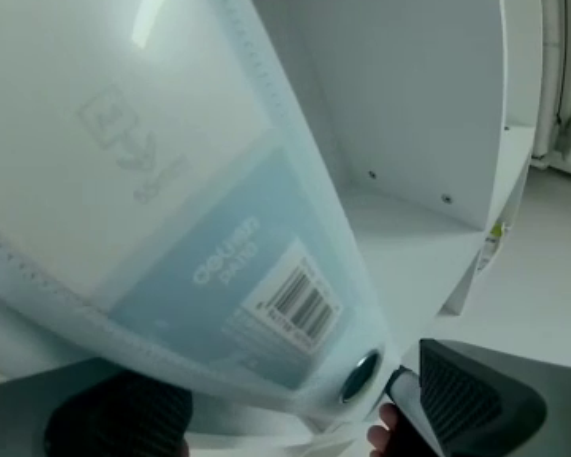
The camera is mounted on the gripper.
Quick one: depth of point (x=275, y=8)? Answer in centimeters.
Point (x=275, y=8) sits about 23.1 cm away.
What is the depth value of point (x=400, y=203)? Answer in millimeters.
Roughly 335 mm from the viewpoint.
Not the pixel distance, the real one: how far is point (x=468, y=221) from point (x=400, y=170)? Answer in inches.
My estimate is 4.5 in.
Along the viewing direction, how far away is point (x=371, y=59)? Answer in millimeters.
Close to 213 mm.
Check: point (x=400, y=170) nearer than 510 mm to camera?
yep
